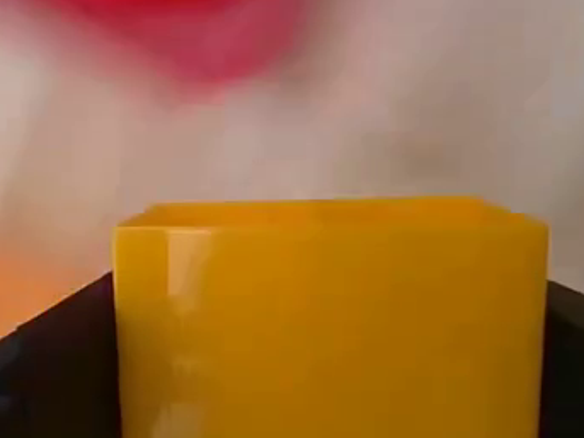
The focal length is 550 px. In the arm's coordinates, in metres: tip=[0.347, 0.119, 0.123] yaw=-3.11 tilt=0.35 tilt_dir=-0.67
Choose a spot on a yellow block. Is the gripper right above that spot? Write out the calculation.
Yellow block: at (329, 331)
Going straight down, the gripper lands at: (307, 294)
Gap right in the picture ≈ 0.009 m
Gap up in the picture ≈ 0.005 m, after correcting for the viewing angle (in raw pixels, the point is below the landing spot)
Picture right, in the arm's axes = (cos(yaw), sin(yaw)) = (cos(-3.11), sin(-3.11)) = (-1.000, -0.032)
Picture up, in the arm's axes = (-sin(yaw), cos(yaw)) = (0.032, -1.000)
Move = gap right * picture right + gap up * picture up = 0.009 * (-1.000, -0.032) + 0.005 * (0.032, -1.000) = (-0.009, -0.005) m
New position = tip + move = (0.347, 0.119) + (-0.009, -0.005) = (0.338, 0.114) m
Distance to move = sqrt((-0.009)^2 + (-0.005)^2) = 0.010 m
Lined up (within 0.02 m)? 0.010 < 0.02, so yes
